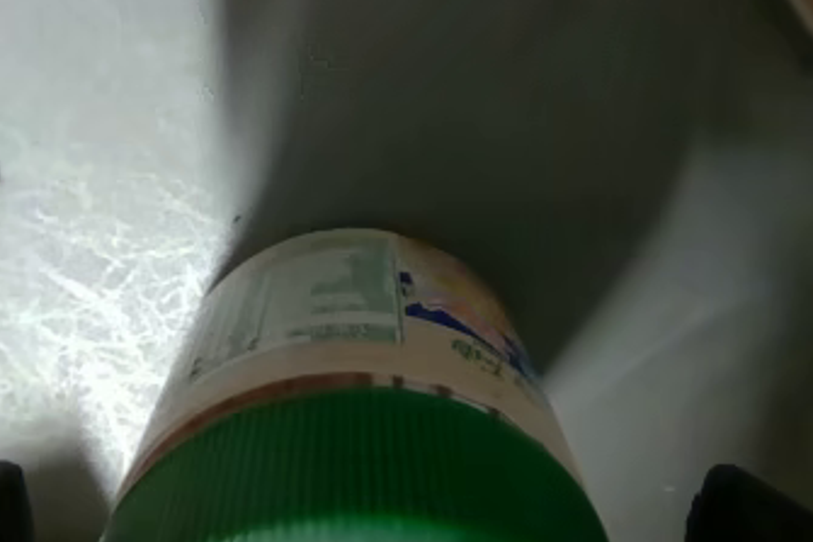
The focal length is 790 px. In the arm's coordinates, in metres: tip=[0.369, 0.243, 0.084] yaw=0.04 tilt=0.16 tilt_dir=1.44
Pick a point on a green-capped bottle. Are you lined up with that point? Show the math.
Green-capped bottle: at (350, 339)
Where the gripper would land: (347, 508)
Gap right in the picture ≈ 0.001 m
Gap up in the picture ≈ 0.018 m
Picture right, in the arm's axes = (cos(yaw), sin(yaw)) = (cos(0.04), sin(0.04)) = (0.999, 0.040)
Picture up, in the arm's axes = (-sin(yaw), cos(yaw)) = (-0.040, 0.999)
Move = gap right · picture right + gap up · picture up = 0.001 · (0.999, 0.040) + 0.018 · (-0.040, 0.999) = (0.000, 0.018) m
Target = tip + move = (0.369, 0.243) + (0.000, 0.018) = (0.369, 0.261) m
Distance to move = √(0.000² + 0.018²) = 0.018 m
Lined up (within 0.02 m)? 0.018 < 0.02, so yes
